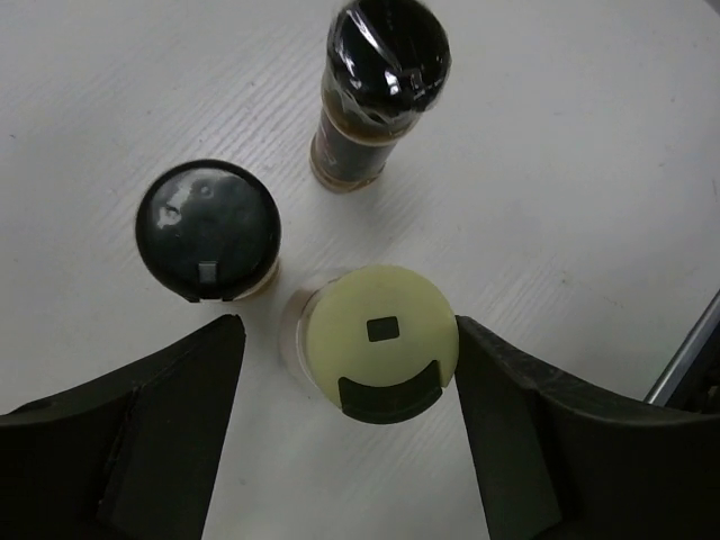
Of the dark-capped bottle located at <377, 101> and the surface at <521, 17>, the camera is farther from the surface at <521, 17>.
Judging by eye, the surface at <111, 30> is twenty-two centimetres from the camera.
Looking through the camera, the surface at <545, 96> is about twenty-seven centimetres away.
The dark-capped bottle located at <377, 101> and the surface at <521, 17> are nineteen centimetres apart.
The vector from the surface at <111, 30> to the surface at <453, 372> has a length of twenty-four centimetres.
Relative to the camera, the surface at <519, 36> sits at a depth of twenty-seven centimetres.
Of the surface at <453, 372> and the surface at <545, 236>, the shallower in depth is the surface at <453, 372>.
Relative to the camera, the surface at <687, 363> sits at a depth of twenty-six centimetres.
